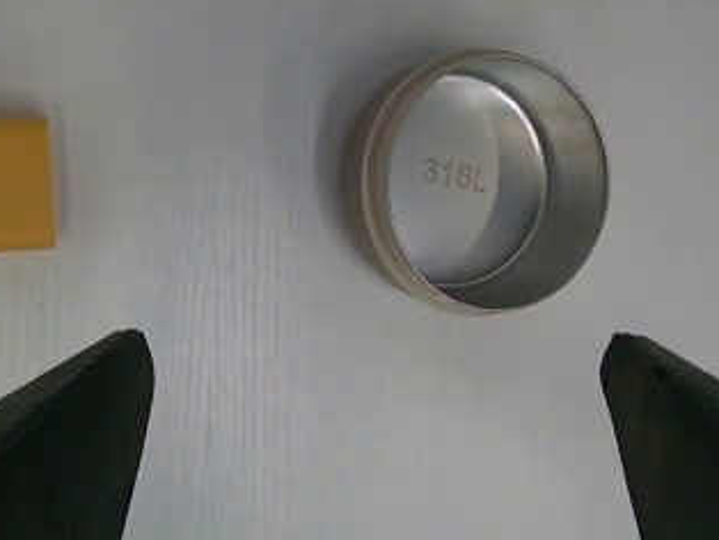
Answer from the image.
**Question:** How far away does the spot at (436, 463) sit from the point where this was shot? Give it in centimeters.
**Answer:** 44cm

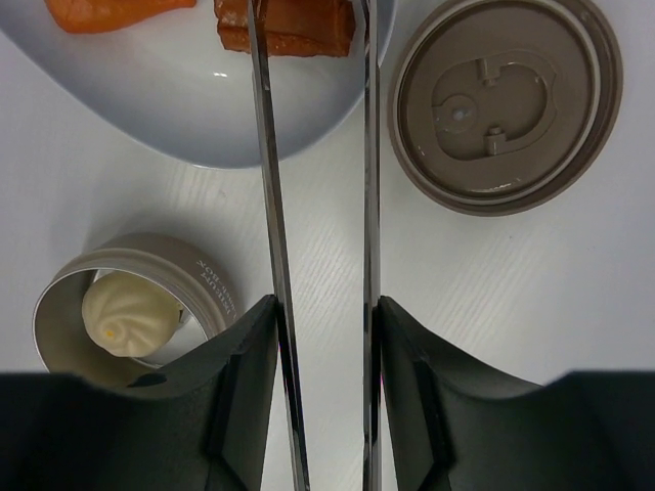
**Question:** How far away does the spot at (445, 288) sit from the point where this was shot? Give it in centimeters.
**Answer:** 26cm

